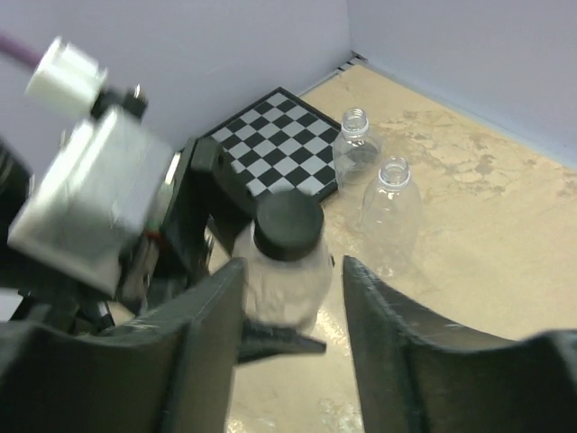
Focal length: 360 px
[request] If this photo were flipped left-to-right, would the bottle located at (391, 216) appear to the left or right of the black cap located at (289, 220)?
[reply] left
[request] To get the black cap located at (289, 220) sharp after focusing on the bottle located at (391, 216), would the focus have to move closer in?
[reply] yes
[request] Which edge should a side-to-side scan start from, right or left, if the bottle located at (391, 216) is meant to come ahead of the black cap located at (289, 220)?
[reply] right
